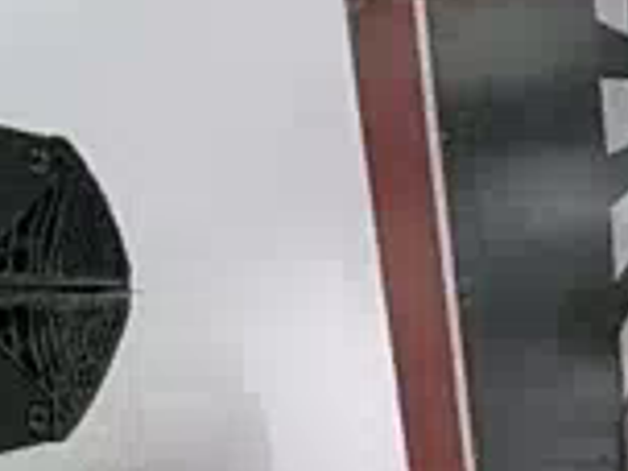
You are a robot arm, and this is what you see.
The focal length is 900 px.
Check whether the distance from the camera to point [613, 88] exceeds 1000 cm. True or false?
False.
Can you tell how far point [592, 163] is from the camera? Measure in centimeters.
566.5 cm.
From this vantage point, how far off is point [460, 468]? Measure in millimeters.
3084 mm.
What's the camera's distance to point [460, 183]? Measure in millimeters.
3271 mm.
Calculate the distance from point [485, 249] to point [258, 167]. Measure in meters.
3.180 m.
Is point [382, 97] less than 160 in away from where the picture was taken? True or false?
True.
